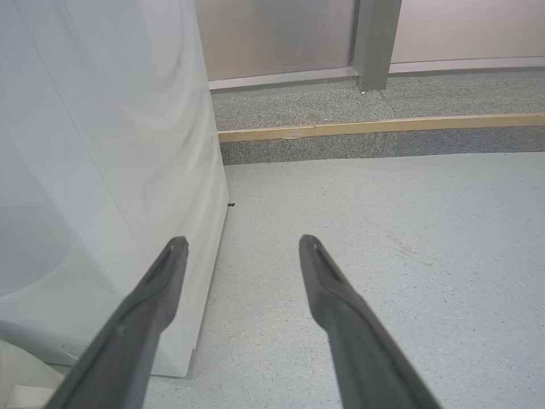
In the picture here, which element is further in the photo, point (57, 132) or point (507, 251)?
point (507, 251)

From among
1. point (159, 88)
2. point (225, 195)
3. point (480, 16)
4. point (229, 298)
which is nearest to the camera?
point (159, 88)

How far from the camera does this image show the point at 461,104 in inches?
34.62

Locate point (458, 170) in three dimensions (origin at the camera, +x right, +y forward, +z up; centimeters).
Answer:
(52.8, 84.0, 9.7)

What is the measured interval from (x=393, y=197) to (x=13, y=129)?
0.774 metres

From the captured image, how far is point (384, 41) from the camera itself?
2.922ft

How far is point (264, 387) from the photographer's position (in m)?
0.426

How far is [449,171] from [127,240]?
876mm

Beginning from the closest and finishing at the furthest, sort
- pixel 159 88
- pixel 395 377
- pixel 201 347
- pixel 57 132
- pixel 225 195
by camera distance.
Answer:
1. pixel 395 377
2. pixel 57 132
3. pixel 159 88
4. pixel 201 347
5. pixel 225 195

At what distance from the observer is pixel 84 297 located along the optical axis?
252 mm

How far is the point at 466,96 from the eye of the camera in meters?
0.916

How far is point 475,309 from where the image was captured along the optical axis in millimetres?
525

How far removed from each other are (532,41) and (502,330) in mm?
1044

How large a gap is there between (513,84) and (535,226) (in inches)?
22.63

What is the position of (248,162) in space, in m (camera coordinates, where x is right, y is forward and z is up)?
(-0.080, 0.902, 0.136)

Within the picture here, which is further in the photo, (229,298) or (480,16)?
(480,16)

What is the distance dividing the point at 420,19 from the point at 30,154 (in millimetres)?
1150

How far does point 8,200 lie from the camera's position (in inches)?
6.74

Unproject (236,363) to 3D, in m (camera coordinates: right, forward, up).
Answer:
(-0.060, 0.450, -0.260)

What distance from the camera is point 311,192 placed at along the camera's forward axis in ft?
2.581

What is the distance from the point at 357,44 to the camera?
0.970 meters

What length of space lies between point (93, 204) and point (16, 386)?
24.0cm

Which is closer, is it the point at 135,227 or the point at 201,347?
the point at 135,227
